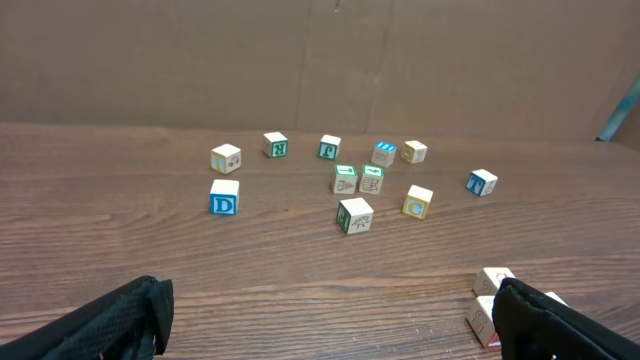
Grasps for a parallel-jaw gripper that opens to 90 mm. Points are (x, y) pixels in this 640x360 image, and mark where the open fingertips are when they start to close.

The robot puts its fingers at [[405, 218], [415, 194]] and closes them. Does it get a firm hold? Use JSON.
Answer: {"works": true}

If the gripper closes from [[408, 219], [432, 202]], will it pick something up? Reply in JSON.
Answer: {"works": true}

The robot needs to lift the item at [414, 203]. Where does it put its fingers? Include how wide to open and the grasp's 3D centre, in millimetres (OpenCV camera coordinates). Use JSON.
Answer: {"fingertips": [[397, 201], [433, 213]], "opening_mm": 51, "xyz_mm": [129, 36, 442]}

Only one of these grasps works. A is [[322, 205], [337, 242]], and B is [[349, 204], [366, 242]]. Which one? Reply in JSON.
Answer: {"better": "B", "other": "slips"}

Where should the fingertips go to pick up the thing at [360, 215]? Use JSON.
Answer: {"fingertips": [[333, 226], [373, 219]]}

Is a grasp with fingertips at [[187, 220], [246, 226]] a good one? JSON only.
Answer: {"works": false, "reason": "misses"}

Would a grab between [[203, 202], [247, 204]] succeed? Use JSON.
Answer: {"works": true}

